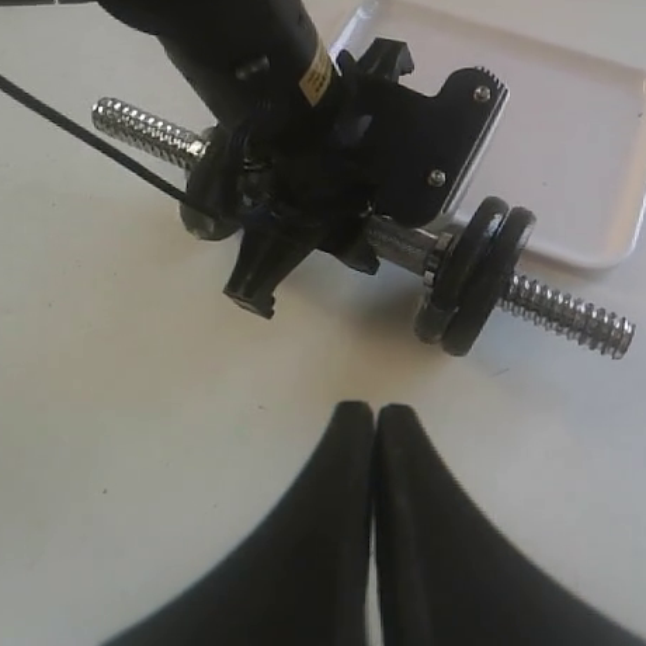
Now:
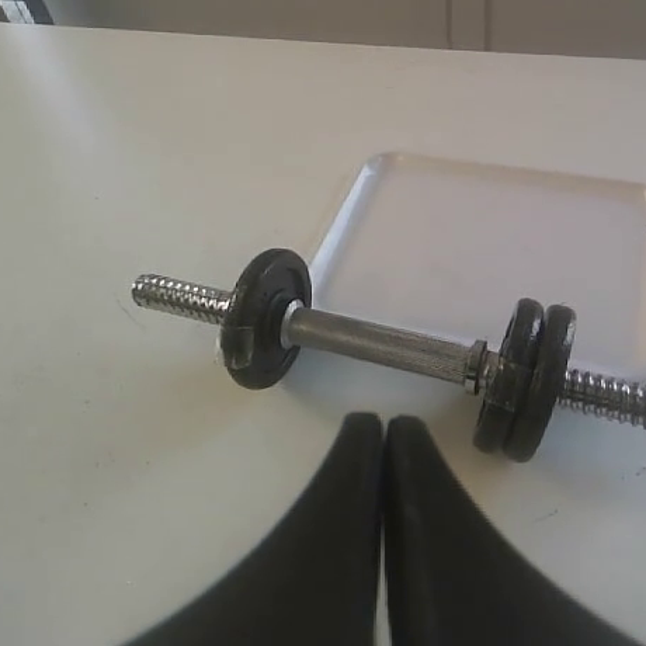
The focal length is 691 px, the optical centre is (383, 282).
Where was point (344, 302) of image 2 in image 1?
hidden
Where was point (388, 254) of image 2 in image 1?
hidden
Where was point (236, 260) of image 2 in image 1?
hidden
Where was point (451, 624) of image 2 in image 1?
on the gripper
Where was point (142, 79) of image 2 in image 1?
out of view
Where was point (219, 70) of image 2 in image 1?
out of view
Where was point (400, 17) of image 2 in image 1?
out of view
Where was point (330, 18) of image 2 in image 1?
out of view
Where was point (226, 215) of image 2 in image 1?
hidden
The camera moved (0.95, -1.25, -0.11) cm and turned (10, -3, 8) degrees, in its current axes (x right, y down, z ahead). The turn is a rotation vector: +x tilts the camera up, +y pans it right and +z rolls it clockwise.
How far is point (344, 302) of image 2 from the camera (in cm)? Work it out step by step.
In image 1: hidden, so can't triangulate
Depth by eye ≈ 51.4 cm
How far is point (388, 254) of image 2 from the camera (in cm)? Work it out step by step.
In image 1: hidden, so can't triangulate
Depth by eye ≈ 54.2 cm
